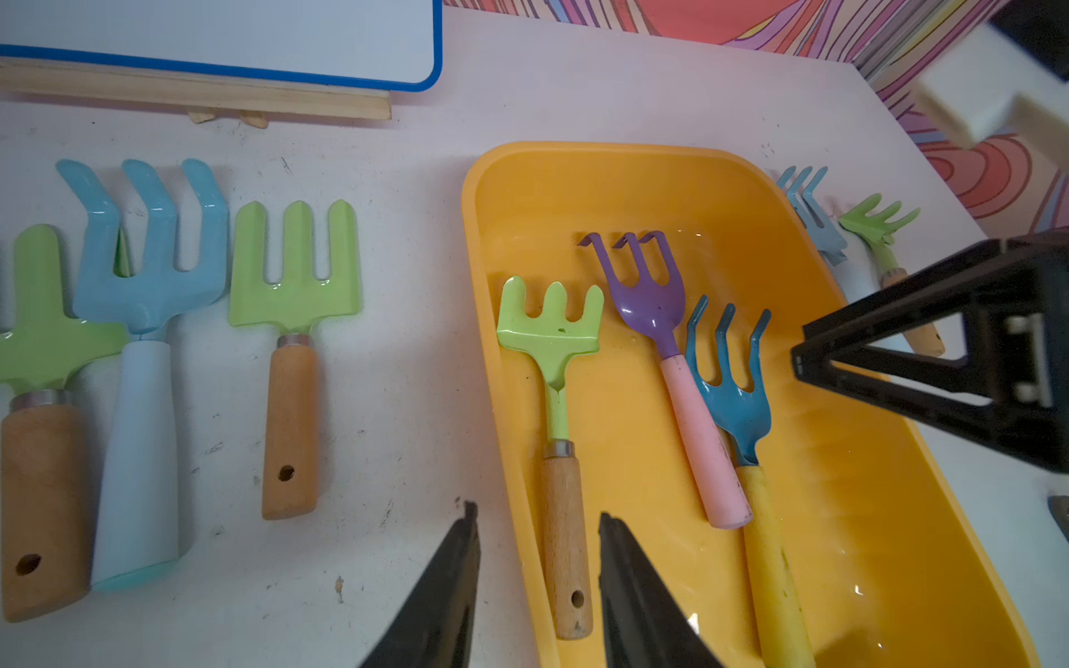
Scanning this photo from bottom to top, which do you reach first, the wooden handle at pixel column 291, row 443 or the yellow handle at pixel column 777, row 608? The yellow handle.
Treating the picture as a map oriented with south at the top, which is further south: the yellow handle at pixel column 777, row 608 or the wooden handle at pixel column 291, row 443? The wooden handle.
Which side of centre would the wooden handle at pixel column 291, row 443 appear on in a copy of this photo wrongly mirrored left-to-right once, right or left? Right.
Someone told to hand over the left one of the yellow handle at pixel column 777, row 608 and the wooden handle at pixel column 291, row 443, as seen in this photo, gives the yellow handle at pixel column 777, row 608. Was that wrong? Yes.
